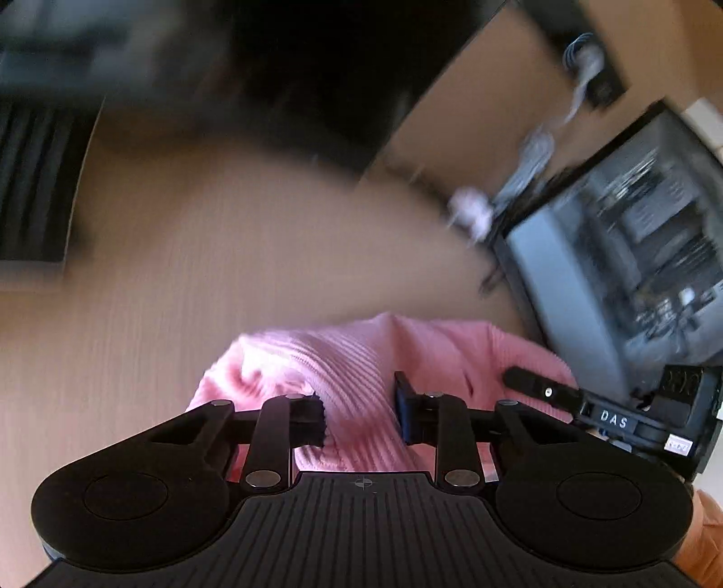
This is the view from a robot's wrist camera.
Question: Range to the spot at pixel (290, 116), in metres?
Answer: 0.153

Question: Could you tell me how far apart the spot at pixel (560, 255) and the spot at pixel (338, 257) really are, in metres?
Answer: 0.352

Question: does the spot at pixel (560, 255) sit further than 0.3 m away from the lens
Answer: Yes

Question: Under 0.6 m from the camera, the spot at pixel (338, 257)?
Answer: Yes

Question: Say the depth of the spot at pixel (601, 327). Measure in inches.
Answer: 15.0

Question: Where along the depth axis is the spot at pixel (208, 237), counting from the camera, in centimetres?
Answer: 22.0

